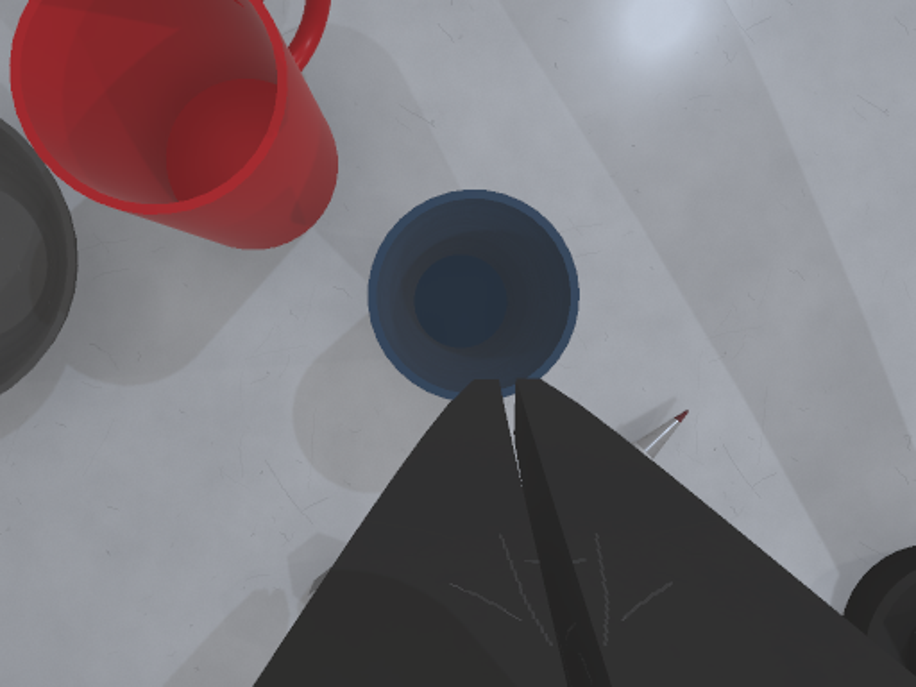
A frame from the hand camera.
> Give the along-axis distance from the fingertip plane to the mug at (179,113). Reply in plain English.
I'd say 19 cm.
> Compute the lateral displacement of the mug at (179,113) from the center of the fingertips. Reply in plain English.
13 cm left or so.
> What left/right and up/down correction puts the spot at (854,102) dead ahead of the jaws? Reply in plain English.
Shift it 18 cm right and 7 cm up.
> Distance the end effector must still advance to draw even with the cup at (473,292)? Reply in plain English.
Still 17 cm.
> How far am I from the spot at (22,199), measured at the fingertips? Reply in plain English.
It measures 27 cm.
